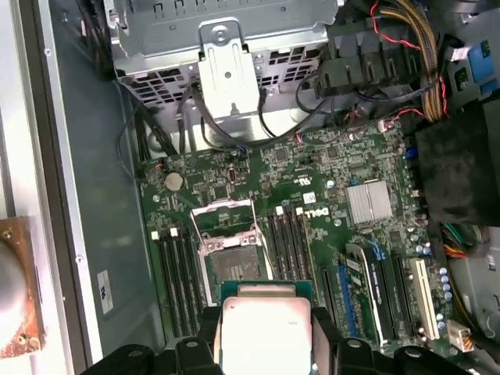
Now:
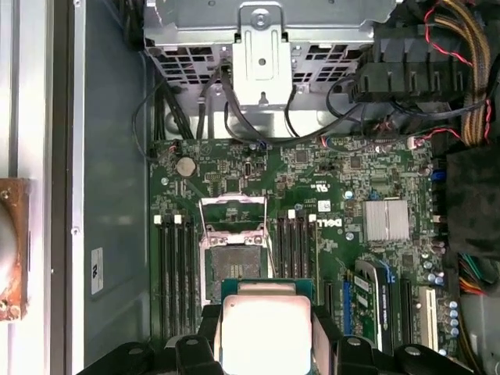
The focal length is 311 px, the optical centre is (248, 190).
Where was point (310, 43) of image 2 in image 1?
[270, 50]
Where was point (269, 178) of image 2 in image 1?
[253, 180]
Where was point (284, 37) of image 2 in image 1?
[245, 49]
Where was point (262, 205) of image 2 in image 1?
[250, 206]
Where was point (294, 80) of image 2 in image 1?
[262, 85]
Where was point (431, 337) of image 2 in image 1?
[427, 305]
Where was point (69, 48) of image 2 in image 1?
[47, 94]
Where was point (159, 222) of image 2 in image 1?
[157, 237]
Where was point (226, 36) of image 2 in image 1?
[191, 56]
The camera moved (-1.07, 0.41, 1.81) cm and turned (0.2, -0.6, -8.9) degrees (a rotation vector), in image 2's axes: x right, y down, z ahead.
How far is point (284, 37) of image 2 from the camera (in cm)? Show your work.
Same point in image 1: (245, 49)
Lens distortion: small
Corrected for the turn = (245, 49) rotated by (-0.2, 0.6, 8.9) degrees = (270, 52)
Parallax in y = 52 - 37 = 15 px
Pixels from centre = 52 - 190 = -138 px
Depth = (focal length * move down - pixels from centre * move ahead) / parallax = (311 * 0.41 - (-138) * 1.81) / 15 = (127.51 - (-249.78)) / 15 = 377.29 / 15 = 25.2 cm
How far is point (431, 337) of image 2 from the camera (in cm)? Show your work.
Same point in image 1: (427, 305)
Lens distortion: small
Corrected for the turn = (427, 305) rotated by (-0.2, 0.6, 8.9) degrees = (411, 334)
Parallax in x = 411 - 431 = -20 px
Pixels from centre = 411 - 248 = 163 px
Depth = (focal length * move right - pixels from centre * move ahead) / parallax = (311 * (-1.07) - 163 * 1.81) / (-20) = (-332.77 - 295.03) / (-20) = -627.8 / (-20) = 31.4 cm
